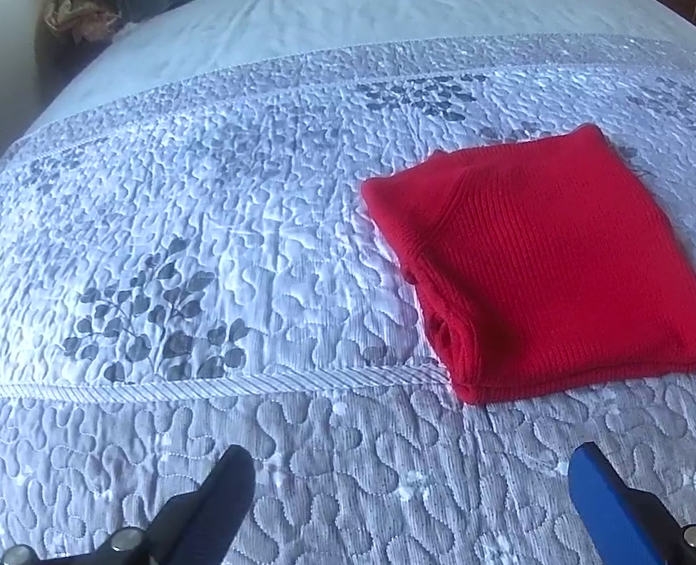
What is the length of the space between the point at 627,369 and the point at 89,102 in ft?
3.392

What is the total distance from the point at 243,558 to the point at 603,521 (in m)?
0.215

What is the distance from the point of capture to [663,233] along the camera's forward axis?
263 millimetres

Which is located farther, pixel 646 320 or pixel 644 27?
pixel 644 27

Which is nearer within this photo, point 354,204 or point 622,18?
point 354,204

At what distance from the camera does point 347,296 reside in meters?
0.340

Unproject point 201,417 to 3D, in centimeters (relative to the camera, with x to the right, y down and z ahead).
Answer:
(-10.5, 9.1, 28.3)

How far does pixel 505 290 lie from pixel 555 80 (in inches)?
17.44

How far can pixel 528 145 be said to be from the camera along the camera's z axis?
0.400 metres

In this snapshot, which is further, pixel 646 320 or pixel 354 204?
pixel 354 204

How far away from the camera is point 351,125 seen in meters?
0.537

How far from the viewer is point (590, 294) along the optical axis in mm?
267

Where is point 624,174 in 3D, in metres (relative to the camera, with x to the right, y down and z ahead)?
(0.228, -0.099, 0.308)

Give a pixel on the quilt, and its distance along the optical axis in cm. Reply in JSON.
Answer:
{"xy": [197, 269], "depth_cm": 39.1}

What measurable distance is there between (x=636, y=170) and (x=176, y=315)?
1.551ft

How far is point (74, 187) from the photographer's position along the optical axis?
21.35 inches

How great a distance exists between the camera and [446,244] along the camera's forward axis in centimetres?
30.3

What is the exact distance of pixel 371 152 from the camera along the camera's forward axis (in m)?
0.487
